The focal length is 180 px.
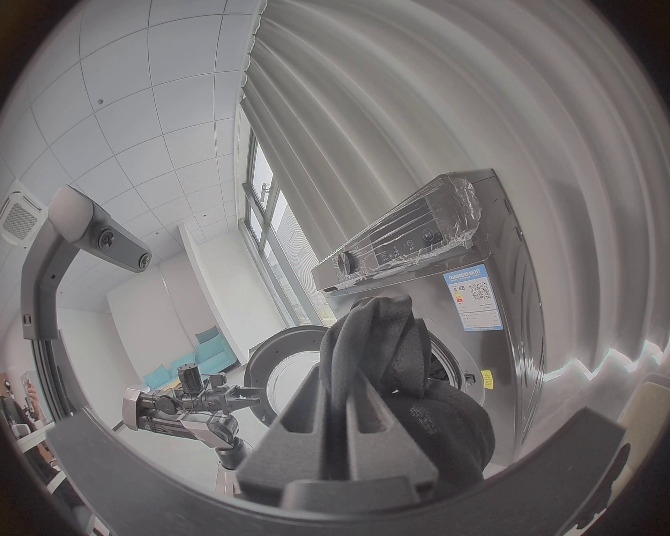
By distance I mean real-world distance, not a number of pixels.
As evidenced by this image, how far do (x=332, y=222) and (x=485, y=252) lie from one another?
1.00m

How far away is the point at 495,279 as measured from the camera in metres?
0.19

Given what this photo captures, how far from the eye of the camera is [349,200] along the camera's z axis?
950 mm

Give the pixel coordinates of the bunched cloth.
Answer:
[380,349]

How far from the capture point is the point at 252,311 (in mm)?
3670

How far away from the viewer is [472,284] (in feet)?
0.72

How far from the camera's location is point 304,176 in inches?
45.37

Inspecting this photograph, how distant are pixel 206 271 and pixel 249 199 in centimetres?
181.2

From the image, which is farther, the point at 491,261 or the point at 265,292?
the point at 265,292

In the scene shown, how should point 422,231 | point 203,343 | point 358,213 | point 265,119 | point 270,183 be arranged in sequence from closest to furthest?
1. point 422,231
2. point 358,213
3. point 265,119
4. point 270,183
5. point 203,343

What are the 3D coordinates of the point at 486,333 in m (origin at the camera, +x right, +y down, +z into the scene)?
(0.237, 0.103, 0.222)

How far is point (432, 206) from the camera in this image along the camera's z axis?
0.23 meters

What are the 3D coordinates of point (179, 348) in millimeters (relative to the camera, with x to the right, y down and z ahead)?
(-3364, 1746, 2969)

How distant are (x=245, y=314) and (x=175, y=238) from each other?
7.128ft

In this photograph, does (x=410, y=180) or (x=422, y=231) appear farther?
(x=410, y=180)

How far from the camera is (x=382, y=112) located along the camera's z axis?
56.8 centimetres

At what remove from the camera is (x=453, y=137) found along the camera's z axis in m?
0.46

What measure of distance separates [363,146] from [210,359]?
4116mm
